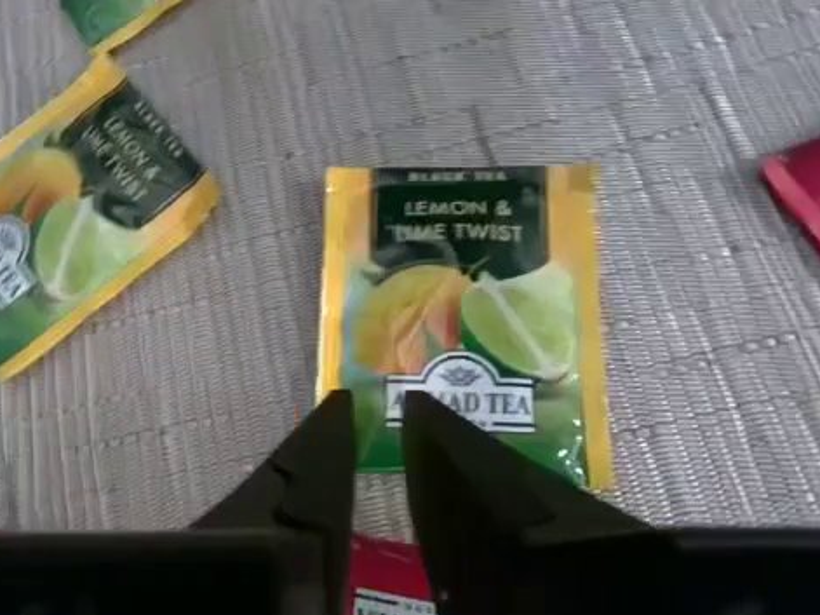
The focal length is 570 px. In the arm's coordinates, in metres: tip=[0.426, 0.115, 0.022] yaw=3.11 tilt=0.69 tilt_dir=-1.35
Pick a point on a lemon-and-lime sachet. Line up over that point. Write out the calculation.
Lemon-and-lime sachet: pixel (463, 331)
Spot straight below the gripper: (390, 417)
Gap right in the image ~ 0.017 m
Gap up in the image ~ 0.019 m
Image right, in the arm's axes = (cos(yaw), sin(yaw)) = (cos(3.11), sin(3.11)) = (-1.000, 0.032)
Image up, in the arm's axes = (-sin(yaw), cos(yaw)) = (-0.032, -1.000)
Move = gap right * image right + gap up * image up = 0.017 * (-1.000, 0.032) + 0.019 * (-0.032, -1.000) = (-0.018, -0.018) m
New position = tip + move = (0.426, 0.115) + (-0.018, -0.018) = (0.408, 0.097) m
Distance to move = sqrt((-0.018)**2 + (-0.018)**2) = 0.025 m
Lined up to begin with (within 0.02 m)? 0.025 >= 0.02, so no
